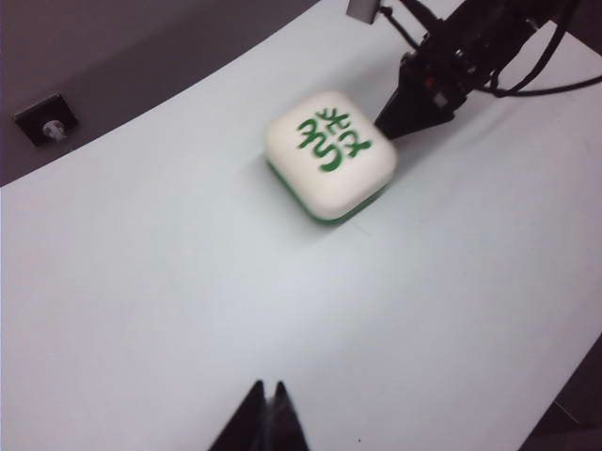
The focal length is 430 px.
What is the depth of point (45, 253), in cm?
35.7
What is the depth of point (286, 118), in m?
0.366
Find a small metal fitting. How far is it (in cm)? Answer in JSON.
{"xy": [55, 130], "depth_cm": 76.8}
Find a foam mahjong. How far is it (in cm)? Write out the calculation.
Pixel: (330, 155)
Endpoints: (287, 188), (371, 121)
Size in the image = sqrt((371 - 287)^2 + (188 - 121)^2) = 107 px
True size: about 9.2 cm
Distance from the camera = focal length * true size / size in the image = 430 * 9.2 / 107 = 37.0 cm
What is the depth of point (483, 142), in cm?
44.2
